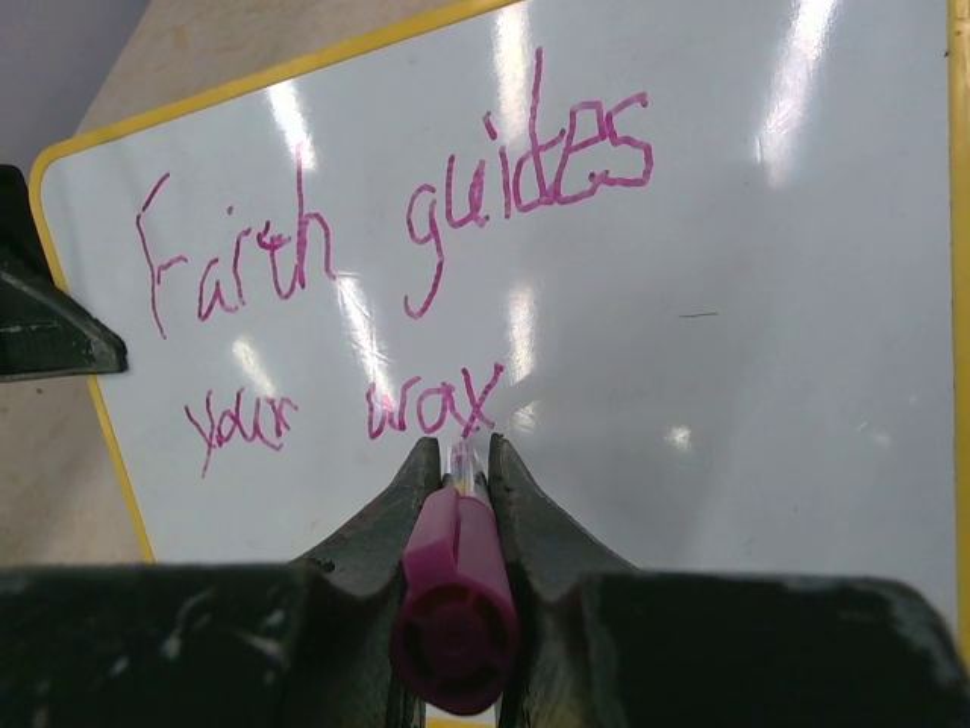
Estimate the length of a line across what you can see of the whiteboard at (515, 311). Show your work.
True size ≈ 32.7 cm
Opposite edges: (93, 311), (949, 311)
Apparent size = 949 − 93 = 856 px
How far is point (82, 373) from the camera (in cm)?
27.5
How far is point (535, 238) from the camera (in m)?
0.194
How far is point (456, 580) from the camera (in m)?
0.072
